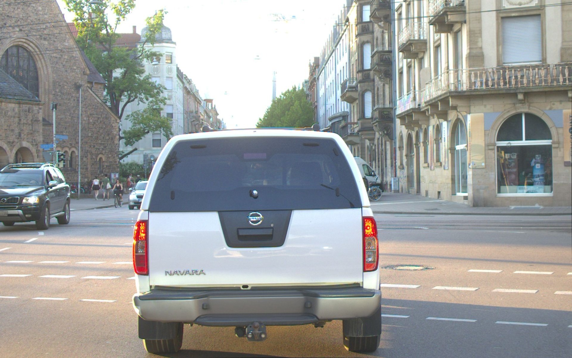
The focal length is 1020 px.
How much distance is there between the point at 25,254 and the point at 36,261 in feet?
5.25

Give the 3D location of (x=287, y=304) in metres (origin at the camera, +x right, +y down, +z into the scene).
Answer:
(0.02, 0.86, 6.90)

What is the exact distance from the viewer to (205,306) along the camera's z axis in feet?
22.6

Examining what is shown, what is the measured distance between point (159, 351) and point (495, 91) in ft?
114

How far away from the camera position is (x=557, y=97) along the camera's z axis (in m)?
40.4

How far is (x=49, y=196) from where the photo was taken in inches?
1070

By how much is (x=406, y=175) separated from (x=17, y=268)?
49.3m

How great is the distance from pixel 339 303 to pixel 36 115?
6554 cm

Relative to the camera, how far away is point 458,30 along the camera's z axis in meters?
45.7

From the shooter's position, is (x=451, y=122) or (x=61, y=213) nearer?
(x=61, y=213)

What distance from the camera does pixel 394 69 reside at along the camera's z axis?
65268 mm

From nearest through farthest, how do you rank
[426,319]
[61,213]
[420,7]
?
[426,319] < [61,213] < [420,7]

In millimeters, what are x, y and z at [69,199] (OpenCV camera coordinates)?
(-6120, 690, 29062)

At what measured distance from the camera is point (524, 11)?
4092 cm

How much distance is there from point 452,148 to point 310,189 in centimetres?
4064

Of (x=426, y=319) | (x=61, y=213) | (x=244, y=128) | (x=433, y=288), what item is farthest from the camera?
(x=61, y=213)

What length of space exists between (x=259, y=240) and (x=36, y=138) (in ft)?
214

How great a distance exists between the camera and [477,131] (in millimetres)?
42235

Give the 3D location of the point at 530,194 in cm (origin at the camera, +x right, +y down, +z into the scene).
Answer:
(991, 76, 4101)

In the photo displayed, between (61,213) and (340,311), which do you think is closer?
(340,311)

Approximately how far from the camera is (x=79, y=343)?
28.5 ft

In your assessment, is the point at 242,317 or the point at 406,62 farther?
the point at 406,62

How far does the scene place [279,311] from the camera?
6903 millimetres
